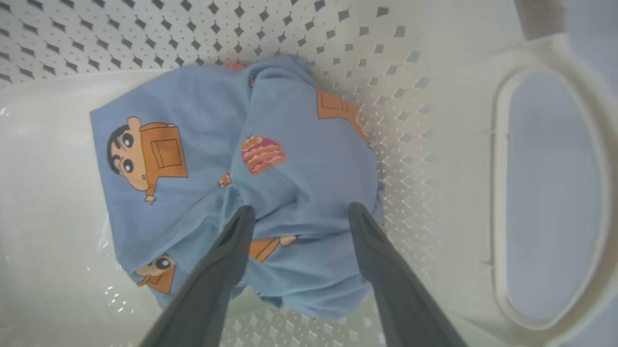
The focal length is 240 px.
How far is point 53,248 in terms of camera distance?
151 millimetres

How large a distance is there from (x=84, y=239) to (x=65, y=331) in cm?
6.6

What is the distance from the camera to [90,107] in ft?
0.480

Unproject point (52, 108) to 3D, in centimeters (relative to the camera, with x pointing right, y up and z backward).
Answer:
(-15.6, 3.7, -13.5)

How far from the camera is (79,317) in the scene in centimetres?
15.5

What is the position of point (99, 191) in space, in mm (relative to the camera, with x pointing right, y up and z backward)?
(-145, -16, -158)

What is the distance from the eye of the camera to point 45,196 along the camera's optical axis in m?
0.149

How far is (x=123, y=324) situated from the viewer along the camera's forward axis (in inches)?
6.43

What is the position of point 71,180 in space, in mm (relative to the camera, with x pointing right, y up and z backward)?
(-161, -8, -153)

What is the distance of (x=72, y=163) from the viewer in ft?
0.500

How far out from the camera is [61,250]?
15.2cm

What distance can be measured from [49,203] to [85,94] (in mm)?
78

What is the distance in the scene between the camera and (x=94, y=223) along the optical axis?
0.520 ft

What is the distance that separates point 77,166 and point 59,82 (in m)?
0.059

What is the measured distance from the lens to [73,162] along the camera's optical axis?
15.3 cm
